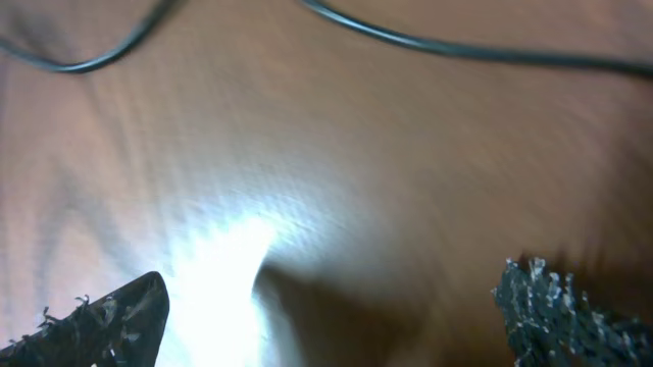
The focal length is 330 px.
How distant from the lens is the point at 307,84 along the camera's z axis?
0.132 meters

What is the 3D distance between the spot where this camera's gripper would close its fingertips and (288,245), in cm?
3.4

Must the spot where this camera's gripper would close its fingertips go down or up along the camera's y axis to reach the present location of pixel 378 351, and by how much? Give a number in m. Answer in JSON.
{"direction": "down", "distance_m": 0.022}

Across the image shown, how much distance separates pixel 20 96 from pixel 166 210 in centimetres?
11.9

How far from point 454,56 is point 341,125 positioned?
4.7cm

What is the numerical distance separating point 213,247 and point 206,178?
2.8cm

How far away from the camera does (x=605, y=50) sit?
0.106 meters

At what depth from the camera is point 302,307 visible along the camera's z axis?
0.119 m

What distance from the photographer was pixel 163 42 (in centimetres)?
15.6

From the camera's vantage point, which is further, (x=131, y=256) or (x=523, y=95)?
(x=131, y=256)

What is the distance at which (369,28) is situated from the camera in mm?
128

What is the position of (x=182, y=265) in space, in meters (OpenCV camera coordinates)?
(-0.058, 0.034, 0.134)

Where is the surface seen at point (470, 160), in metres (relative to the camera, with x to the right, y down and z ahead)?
(0.050, -0.007, 0.112)

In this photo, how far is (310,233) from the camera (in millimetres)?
122

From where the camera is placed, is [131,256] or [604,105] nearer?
[604,105]

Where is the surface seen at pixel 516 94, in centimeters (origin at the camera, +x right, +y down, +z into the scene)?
(6.5, -3.0, 11.1)

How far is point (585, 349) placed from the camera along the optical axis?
0.063 metres

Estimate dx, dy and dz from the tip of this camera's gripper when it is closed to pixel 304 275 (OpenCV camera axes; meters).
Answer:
(-0.007, -0.001, 0.026)

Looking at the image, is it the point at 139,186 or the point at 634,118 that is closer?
the point at 634,118

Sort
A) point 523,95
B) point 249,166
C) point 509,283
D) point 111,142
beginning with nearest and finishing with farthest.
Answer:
point 509,283 → point 523,95 → point 249,166 → point 111,142

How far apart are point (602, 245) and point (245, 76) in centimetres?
14.0

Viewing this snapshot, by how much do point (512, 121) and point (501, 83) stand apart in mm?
14

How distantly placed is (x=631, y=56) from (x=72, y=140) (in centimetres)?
22.9

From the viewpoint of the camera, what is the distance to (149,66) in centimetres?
15.6

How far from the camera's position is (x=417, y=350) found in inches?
4.20

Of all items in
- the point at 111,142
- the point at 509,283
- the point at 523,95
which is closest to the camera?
the point at 509,283

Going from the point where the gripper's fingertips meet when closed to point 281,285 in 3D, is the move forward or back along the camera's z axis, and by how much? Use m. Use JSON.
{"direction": "forward", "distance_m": 0.027}
